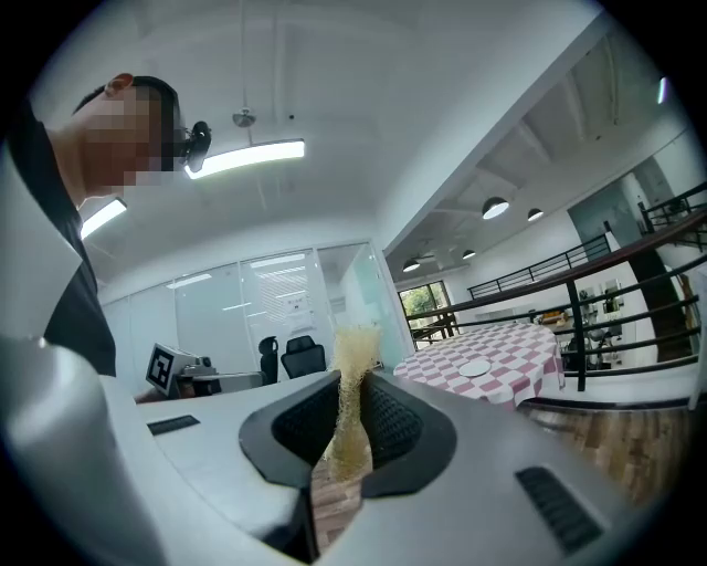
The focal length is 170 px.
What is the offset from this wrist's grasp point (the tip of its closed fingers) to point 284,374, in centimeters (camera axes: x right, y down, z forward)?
(-79.5, 97.1, 158.2)

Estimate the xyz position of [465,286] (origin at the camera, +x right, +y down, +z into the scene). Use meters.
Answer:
(4.554, 0.074, 6.048)

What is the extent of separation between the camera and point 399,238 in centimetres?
224.0

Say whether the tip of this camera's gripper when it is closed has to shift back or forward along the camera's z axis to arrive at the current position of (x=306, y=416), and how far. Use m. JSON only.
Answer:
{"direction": "back", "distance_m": 0.042}

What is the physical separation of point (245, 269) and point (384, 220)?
2.061 m

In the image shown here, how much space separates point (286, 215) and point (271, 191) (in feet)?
1.533

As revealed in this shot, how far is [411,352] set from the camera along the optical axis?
2.158m

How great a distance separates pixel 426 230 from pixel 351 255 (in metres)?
3.153

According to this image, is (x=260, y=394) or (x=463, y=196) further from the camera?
(x=463, y=196)

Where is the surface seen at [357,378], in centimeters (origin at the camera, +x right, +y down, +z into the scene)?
(0.2, 5.9, 9.6)

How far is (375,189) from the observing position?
2.361 m

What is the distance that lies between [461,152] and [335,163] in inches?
68.21

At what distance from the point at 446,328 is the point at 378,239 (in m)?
1.628

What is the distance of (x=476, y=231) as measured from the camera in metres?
5.010

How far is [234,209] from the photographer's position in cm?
208.0

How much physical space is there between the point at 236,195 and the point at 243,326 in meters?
1.924

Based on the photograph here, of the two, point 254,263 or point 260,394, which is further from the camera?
point 254,263

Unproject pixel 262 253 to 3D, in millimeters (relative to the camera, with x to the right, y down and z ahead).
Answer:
(-1243, -424, 2054)

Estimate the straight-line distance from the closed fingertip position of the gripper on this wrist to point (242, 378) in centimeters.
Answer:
17.4

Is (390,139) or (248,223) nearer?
(390,139)

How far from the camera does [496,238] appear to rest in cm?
436.0

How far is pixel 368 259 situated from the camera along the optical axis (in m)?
2.566

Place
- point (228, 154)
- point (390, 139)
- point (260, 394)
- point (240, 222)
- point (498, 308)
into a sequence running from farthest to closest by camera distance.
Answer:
point (498, 308)
point (240, 222)
point (390, 139)
point (228, 154)
point (260, 394)

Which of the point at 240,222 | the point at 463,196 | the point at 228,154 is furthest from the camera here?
the point at 463,196

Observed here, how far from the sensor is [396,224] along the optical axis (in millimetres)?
2112

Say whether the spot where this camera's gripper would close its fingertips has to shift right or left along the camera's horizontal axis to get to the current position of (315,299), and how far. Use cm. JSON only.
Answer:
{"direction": "left", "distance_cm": 49.5}

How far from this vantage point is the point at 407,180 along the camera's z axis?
1692mm
